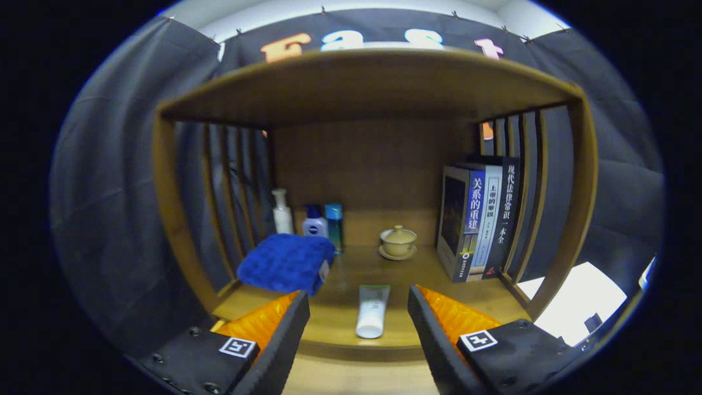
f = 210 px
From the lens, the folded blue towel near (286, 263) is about 40.5cm away.
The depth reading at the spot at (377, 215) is 58.4cm.
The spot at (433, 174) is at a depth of 53.0cm.
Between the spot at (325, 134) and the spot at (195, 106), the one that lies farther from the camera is the spot at (325, 134).
